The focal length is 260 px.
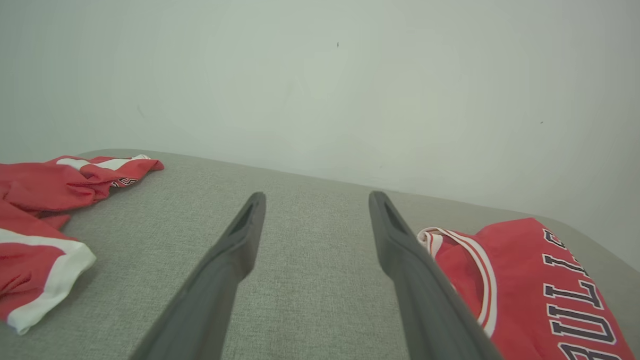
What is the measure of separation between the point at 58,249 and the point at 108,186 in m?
0.130

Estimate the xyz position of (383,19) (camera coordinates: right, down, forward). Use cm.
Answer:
(13.3, -34.0, 55.1)

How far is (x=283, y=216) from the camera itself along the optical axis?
1.097 feet

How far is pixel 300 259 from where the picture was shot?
269 mm

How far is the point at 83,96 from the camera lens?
550mm

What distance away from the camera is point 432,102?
62.7 centimetres

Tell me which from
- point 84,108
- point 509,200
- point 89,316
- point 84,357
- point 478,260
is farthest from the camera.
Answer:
point 509,200

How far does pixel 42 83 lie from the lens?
0.530 meters

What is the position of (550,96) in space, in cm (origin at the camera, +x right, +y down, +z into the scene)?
(58.4, -21.3, 64.5)

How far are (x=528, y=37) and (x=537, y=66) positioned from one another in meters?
0.075

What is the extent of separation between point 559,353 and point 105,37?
2.823ft

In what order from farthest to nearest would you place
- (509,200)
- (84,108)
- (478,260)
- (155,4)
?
(509,200), (84,108), (155,4), (478,260)

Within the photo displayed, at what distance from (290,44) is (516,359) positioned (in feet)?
1.991

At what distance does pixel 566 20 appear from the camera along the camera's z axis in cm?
57.9

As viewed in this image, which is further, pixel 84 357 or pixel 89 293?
pixel 89 293

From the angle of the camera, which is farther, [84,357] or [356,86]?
[356,86]

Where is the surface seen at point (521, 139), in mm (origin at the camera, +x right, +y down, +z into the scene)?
(538, -108, 685)

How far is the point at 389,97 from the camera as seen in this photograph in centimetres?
61.3

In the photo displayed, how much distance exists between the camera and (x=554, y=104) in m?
0.653

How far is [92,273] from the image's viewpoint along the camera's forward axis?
20.4cm

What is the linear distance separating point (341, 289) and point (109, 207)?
0.278m

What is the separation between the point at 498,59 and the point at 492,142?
0.200 metres

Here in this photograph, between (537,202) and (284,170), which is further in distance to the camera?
(537,202)
